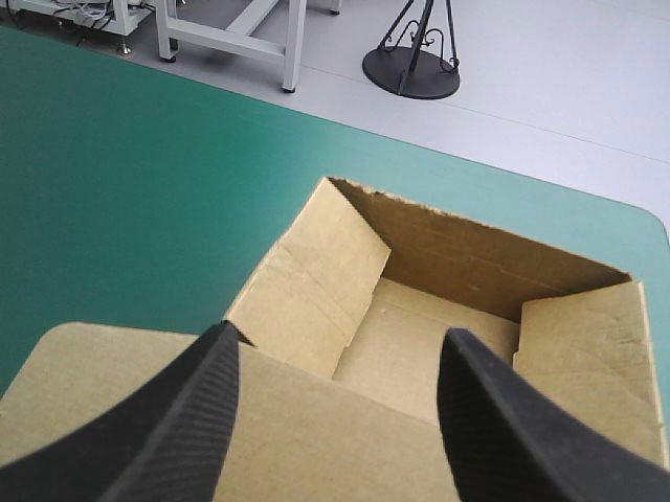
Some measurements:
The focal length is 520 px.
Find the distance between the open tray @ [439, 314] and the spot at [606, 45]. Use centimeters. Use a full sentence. The vector from the open tray @ [439, 314] to the spot at [606, 45] has a length of 326 cm.
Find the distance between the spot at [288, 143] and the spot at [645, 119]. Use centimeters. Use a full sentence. The vector from the spot at [288, 143] to the spot at [645, 119] has a length of 243 cm.
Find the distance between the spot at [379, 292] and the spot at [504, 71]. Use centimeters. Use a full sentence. The vector from the spot at [379, 292] to the spot at [504, 71] has a length of 247 cm.
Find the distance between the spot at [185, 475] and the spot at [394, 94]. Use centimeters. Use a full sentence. The vector from the spot at [185, 475] to the spot at [394, 94] has a length of 236 cm.
